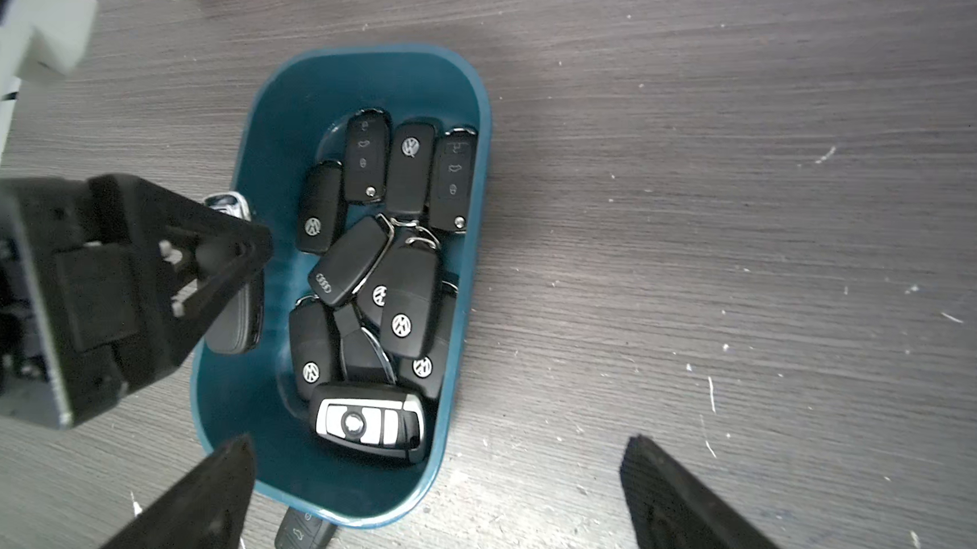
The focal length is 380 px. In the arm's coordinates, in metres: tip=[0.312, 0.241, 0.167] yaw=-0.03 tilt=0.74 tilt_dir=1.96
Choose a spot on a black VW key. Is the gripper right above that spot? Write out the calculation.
Black VW key: at (456, 147)
Spot straight below the gripper: (537, 374)
Gap right in the image ≈ -0.044 m
Gap up in the image ≈ 0.135 m
Image right, in the arm's axes = (cos(yaw), sin(yaw)) = (cos(-0.03), sin(-0.03)) = (1.000, -0.030)
Image up, in the arm's axes = (-sin(yaw), cos(yaw)) = (0.030, 1.000)
Move = gap right × image right + gap up × image up = -0.044 × (1.000, -0.030) + 0.135 × (0.030, 1.000) = (-0.040, 0.136) m
New position = tip + move = (0.312, 0.241) + (-0.040, 0.136) = (0.272, 0.377) m
Distance to move = √((-0.040)² + 0.136²) = 0.142 m
Lined up (within 0.02 m)? 0.142 ≥ 0.02, so no
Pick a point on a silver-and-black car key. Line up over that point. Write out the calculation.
Silver-and-black car key: at (312, 327)
Spot straight below the gripper: (537, 374)
Gap right in the image ≈ -0.149 m
Gap up in the image ≈ 0.025 m
Image right, in the arm's axes = (cos(yaw), sin(yaw)) = (cos(-0.03), sin(-0.03)) = (1.000, -0.030)
Image up, in the arm's axes = (-sin(yaw), cos(yaw)) = (0.030, 1.000)
Move = gap right × image right + gap up × image up = -0.149 × (1.000, -0.030) + 0.025 × (0.030, 1.000) = (-0.148, 0.029) m
New position = tip + move = (0.312, 0.241) + (-0.148, 0.029) = (0.164, 0.270) m
Distance to move = √((-0.148)² + 0.029²) = 0.151 m
Lined up before the move (within 0.02 m)? 0.151 ≥ 0.02, so no
